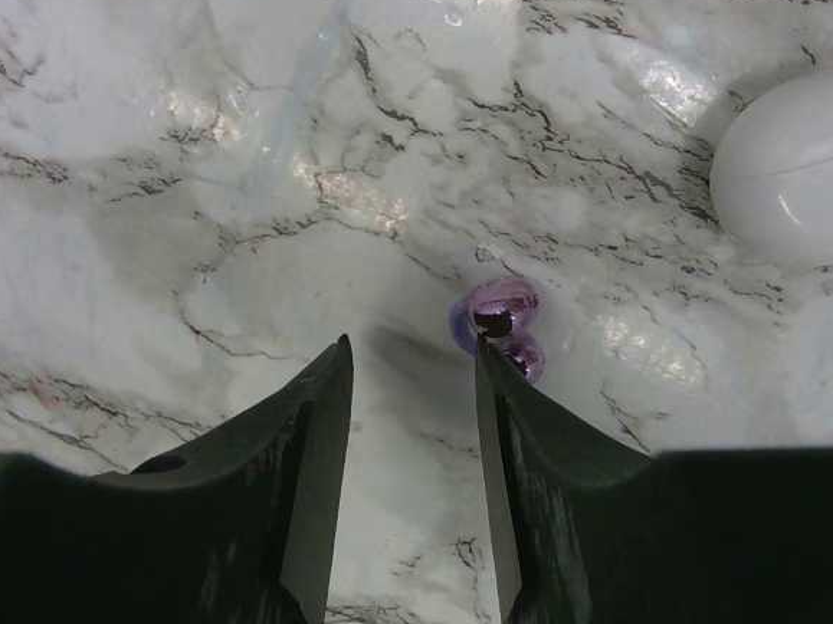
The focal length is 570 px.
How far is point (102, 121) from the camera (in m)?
0.154
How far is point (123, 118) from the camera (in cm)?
15.3
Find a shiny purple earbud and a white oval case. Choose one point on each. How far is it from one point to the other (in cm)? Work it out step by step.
Shiny purple earbud: pixel (499, 327), depth ≈ 14.6 cm
White oval case: pixel (815, 176), depth ≈ 10.7 cm
Difference in the image plane ≈ 6.5 cm
Depth difference = 14.6 - 10.7 = 3.9 cm
Distance = √(difference in the image plane² + depth difference²) = √(6.5² + 3.9²) = 7.6 cm
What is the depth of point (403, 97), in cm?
13.9
